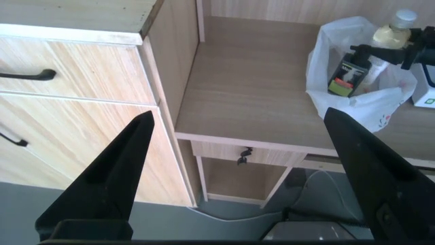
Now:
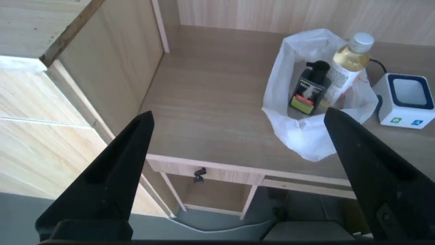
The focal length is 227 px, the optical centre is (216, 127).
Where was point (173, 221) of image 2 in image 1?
[195, 211]
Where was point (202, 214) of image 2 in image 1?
[224, 203]
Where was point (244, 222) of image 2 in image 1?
[265, 211]
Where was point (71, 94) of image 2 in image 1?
[148, 71]
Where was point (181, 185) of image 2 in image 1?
[206, 174]
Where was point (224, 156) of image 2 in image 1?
[272, 136]
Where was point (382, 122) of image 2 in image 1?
[416, 104]
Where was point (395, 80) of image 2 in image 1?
[427, 65]
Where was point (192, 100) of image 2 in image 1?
[233, 85]
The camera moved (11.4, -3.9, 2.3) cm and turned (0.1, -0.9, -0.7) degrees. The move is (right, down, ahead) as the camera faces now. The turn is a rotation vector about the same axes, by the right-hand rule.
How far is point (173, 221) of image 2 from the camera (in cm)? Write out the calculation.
In image 1: (195, 211)
Lens distortion: small
Corrected for the turn = (195, 211) rotated by (-0.1, 0.9, 0.7) degrees = (198, 211)
Parallax in x = 198 - 173 = 25 px
Pixels from centre = 198 - 216 = -18 px
Depth = (focal length * move right - pixels from centre * move ahead) / parallax = (227 * 11.4 - (-18) * 2.3) / 25 = (2587.8 - (-41.4)) / 25 = 2629.2 / 25 = 105.2 cm
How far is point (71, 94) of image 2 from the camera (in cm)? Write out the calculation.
In image 1: (148, 71)
Lens distortion: small
Corrected for the turn = (148, 71) rotated by (-0.1, 0.9, 0.7) degrees = (153, 71)
Parallax in x = 153 - 71 = 82 px
Pixels from centre = 153 - 216 = -63 px
Depth = (focal length * move right - pixels from centre * move ahead) / parallax = (227 * 11.4 - (-63) * 2.3) / 82 = (2587.8 - (-144.9)) / 82 = 2732.7 / 82 = 33.3 cm
